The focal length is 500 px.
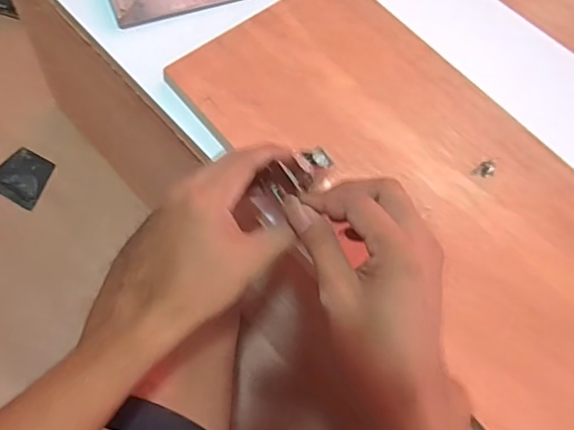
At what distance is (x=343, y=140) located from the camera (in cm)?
47.4

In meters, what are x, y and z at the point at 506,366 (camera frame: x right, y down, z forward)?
(0.168, 0.117, 0.435)

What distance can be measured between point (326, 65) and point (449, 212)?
0.18 m

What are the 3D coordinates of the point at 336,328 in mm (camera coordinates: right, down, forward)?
(28, 68, 318)

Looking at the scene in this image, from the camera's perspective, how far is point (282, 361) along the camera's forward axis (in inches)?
30.55

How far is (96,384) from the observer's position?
1.064 feet

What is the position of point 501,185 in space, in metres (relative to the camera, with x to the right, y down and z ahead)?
(0.190, -0.029, 0.486)

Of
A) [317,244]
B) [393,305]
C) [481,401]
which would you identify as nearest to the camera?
[393,305]

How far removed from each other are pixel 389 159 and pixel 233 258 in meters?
0.20

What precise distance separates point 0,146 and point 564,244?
83.5cm

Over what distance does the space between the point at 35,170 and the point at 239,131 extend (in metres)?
0.55

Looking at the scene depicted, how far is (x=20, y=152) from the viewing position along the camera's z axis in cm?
83.4

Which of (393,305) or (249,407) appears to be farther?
(249,407)

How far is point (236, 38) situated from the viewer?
49.3 centimetres

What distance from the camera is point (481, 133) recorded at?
1.638 feet

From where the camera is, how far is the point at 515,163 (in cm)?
49.3

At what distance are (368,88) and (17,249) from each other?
25.27 inches

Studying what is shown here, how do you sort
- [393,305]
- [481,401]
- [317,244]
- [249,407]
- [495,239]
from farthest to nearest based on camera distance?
[249,407] > [495,239] > [481,401] > [317,244] > [393,305]

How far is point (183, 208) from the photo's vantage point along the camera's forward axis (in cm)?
32.7

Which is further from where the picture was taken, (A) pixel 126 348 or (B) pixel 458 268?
(B) pixel 458 268

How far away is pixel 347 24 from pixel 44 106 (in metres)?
0.59

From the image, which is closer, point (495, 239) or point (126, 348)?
point (126, 348)

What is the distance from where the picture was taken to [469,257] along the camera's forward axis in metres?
0.46
